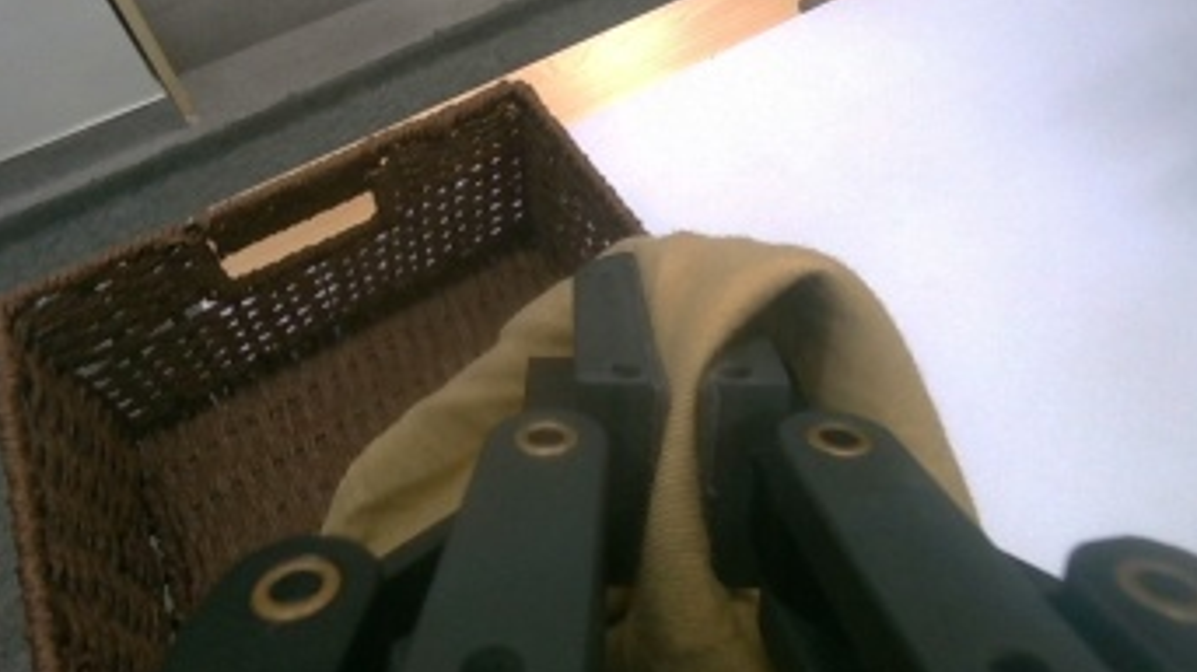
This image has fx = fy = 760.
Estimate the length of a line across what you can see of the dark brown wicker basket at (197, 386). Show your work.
Physical size: about 28.2 cm
Opposite edges: (19, 538), (519, 89)
Size in the image = sqrt((519 - 19)^2 + (538 - 89)^2) = 672 px
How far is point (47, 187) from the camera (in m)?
1.317
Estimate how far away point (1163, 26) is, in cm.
59.7
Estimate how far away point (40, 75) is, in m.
1.245
